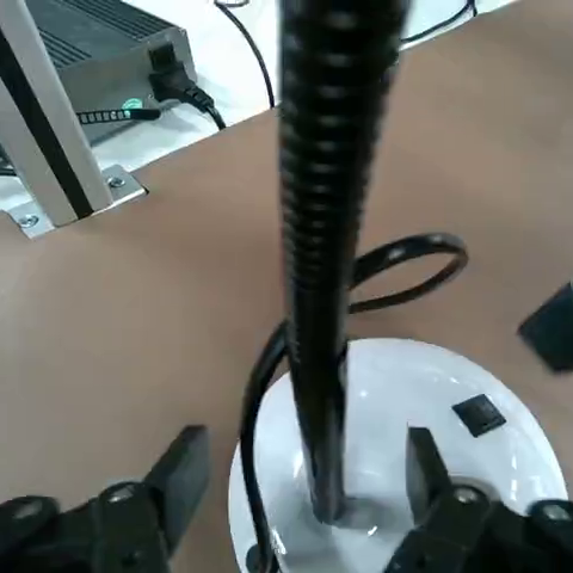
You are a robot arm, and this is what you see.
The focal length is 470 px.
### Is the black box at column 106, row 55 left or right of the gripper, and by how much?
17.7 cm to the left.

### What horizontal-and-vertical displacement aligns the gripper with the metal post at column 22, row 119?
16.5 cm to the left, 13.3 cm up.

### If the gripper moves 40 cm in the direction it points, is it still short of the black box at column 106, row 55, or not?
No.

